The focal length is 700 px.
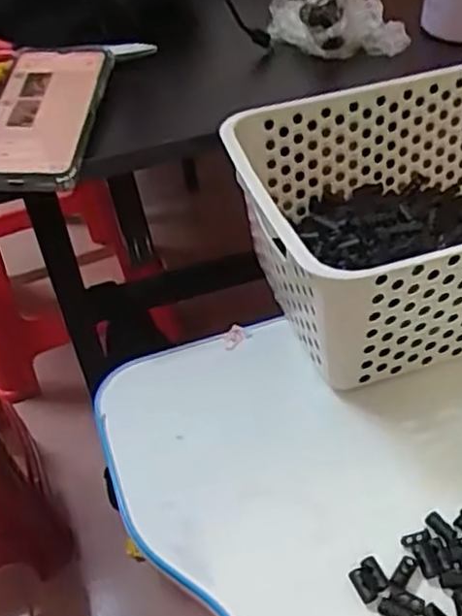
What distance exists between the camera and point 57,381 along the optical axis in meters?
1.356

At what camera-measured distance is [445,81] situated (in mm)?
558

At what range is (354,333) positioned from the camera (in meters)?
0.425

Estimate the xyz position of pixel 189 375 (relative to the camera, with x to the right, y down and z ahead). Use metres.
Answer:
(-0.029, 0.049, 0.494)

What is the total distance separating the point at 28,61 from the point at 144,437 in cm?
32.3

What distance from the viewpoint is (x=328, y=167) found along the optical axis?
0.562 metres

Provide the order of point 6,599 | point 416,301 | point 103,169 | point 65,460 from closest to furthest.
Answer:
point 416,301
point 103,169
point 6,599
point 65,460

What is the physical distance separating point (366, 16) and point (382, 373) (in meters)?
0.292

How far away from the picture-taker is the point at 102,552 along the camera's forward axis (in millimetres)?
1146

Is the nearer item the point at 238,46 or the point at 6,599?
the point at 238,46

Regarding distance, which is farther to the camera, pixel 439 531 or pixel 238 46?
pixel 238 46

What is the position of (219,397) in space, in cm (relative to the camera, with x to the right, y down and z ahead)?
(-0.7, 6.2, 47.4)

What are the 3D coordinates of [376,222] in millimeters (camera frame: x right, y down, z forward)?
(102, -58, 497)

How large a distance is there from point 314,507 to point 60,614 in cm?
87.4

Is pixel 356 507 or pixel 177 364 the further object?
pixel 177 364

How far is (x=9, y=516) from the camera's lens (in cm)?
97.3

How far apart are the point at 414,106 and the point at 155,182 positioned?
41.71 inches

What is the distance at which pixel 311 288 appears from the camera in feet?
1.375

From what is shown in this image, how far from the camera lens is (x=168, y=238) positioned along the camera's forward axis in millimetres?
1669

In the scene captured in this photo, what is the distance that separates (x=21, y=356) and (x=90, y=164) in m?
0.995

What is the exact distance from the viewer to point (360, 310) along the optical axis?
0.410m

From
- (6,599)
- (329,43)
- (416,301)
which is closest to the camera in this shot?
(416,301)

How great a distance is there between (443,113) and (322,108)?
4.13 inches
